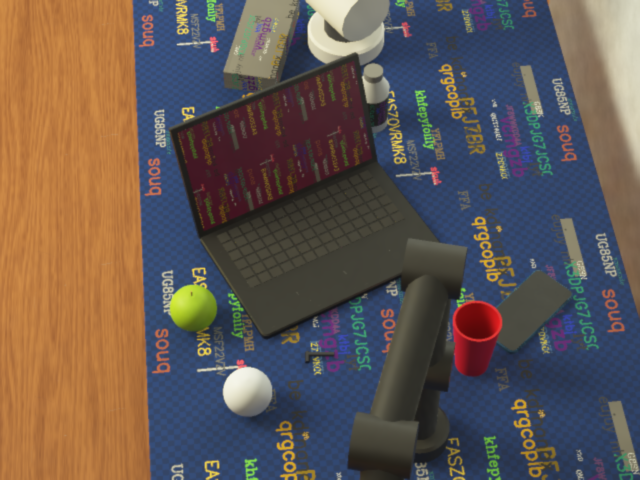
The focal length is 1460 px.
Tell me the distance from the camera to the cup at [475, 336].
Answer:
It's 6.7 ft away.
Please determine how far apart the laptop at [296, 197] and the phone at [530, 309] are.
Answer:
Roughly 1.3 ft in a straight line.
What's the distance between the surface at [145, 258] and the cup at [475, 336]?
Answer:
~1.7 ft
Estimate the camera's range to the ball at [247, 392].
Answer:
The camera is 6.5 ft from the ball at [247, 392].
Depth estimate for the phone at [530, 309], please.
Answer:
Around 6.9 ft.
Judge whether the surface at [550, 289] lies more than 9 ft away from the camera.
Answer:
No
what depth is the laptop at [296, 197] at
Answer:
I'd say 7.3 ft.
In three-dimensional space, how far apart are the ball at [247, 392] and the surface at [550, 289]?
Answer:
Around 1.6 ft, point to point.
